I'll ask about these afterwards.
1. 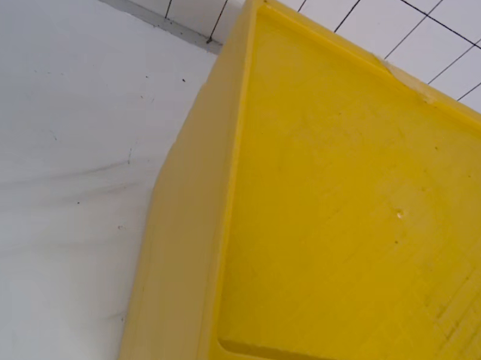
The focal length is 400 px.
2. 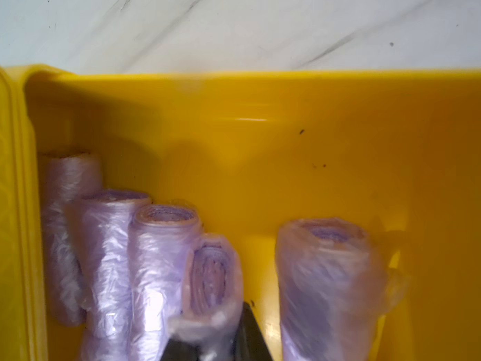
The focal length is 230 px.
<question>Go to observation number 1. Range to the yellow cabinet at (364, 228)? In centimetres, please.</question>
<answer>19.5 cm</answer>
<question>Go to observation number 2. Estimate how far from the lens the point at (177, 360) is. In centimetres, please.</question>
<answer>6.5 cm</answer>
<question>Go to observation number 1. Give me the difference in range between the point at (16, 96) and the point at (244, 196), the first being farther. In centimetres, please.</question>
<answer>20.3 cm</answer>
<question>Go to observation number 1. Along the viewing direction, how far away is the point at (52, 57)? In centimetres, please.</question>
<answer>40.8 cm</answer>
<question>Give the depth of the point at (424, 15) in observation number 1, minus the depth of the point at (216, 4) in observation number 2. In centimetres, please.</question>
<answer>30.0 cm</answer>
